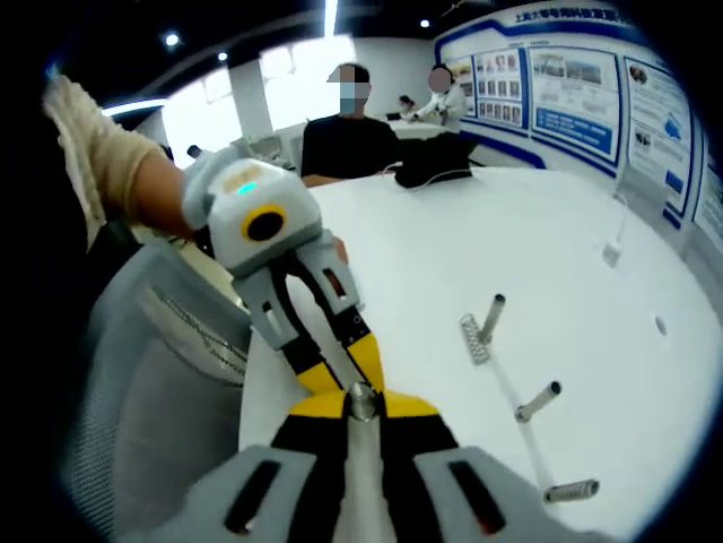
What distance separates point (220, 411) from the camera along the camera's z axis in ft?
0.673

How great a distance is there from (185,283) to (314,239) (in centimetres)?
16.6

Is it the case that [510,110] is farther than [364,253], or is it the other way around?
[510,110]

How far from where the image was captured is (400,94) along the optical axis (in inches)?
132.87

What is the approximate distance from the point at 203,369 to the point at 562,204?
0.796m

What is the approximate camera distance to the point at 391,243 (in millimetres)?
364

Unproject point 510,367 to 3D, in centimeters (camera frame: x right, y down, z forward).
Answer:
(13.8, 8.3, 18.6)

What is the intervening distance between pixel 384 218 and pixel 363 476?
0.395 meters

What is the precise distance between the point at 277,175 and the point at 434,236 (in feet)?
0.969

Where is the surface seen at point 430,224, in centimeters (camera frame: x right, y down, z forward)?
(11.4, -9.7, 39.7)

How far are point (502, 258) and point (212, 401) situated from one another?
0.422m

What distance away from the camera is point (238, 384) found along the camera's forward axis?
273 millimetres

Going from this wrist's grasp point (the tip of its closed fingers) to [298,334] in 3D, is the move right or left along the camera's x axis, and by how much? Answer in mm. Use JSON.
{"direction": "left", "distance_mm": 49}

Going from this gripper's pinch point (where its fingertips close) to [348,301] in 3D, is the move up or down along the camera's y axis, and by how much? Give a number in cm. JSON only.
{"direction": "up", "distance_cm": 4.7}

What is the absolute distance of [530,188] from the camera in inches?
20.15

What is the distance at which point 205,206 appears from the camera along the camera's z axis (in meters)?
0.119

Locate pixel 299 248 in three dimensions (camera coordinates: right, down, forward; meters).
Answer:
(-0.048, -0.023, 0.169)

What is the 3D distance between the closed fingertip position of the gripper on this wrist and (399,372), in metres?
0.087

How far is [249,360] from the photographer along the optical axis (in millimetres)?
230

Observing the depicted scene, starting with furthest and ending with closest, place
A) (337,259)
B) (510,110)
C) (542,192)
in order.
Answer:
(510,110)
(542,192)
(337,259)

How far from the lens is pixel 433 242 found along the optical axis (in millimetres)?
354

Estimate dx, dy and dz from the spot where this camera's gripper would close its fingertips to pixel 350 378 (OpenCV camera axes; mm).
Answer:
(-18, 29, 80)

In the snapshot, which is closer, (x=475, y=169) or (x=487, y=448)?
(x=487, y=448)

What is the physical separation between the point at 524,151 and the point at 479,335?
302.0 centimetres

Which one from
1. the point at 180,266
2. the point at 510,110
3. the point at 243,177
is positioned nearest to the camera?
the point at 243,177

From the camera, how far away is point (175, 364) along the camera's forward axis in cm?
17.9
